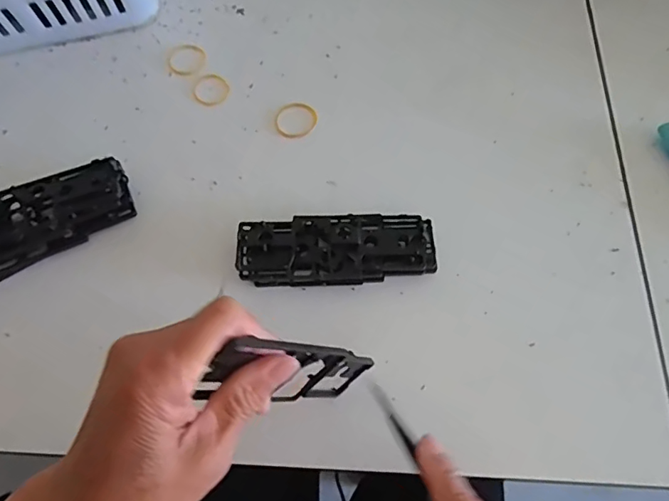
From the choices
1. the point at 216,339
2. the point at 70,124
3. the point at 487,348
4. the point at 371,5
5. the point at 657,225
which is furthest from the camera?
the point at 371,5

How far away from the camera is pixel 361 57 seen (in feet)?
1.374

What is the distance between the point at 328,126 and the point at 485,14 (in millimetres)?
173

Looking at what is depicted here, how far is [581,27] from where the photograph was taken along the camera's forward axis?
0.429 metres

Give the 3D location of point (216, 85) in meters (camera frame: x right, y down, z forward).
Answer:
(-0.095, -0.132, 0.414)

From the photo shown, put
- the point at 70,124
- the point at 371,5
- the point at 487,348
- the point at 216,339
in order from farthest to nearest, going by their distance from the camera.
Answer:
the point at 371,5 → the point at 70,124 → the point at 487,348 → the point at 216,339

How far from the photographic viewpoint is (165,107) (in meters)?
0.405

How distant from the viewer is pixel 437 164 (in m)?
0.382

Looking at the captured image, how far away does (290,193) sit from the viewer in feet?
1.210

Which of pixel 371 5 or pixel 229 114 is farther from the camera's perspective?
pixel 371 5

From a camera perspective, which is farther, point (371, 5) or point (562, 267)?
point (371, 5)

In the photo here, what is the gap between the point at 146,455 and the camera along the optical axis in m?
0.195

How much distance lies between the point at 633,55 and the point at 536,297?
0.232 m

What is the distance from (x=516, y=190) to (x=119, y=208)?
278mm

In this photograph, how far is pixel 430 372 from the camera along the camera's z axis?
318 mm

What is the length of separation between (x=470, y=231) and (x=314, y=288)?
11.5 centimetres

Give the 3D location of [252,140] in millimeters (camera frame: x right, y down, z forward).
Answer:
(-62, -83, 390)

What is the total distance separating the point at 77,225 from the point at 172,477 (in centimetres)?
20.8

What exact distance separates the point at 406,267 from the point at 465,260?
4.4 cm

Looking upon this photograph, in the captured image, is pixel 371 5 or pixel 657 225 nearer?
pixel 657 225

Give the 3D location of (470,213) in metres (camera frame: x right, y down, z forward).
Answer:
(0.096, -0.026, 0.364)

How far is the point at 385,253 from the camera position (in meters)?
0.332

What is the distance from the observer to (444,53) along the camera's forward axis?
0.420m
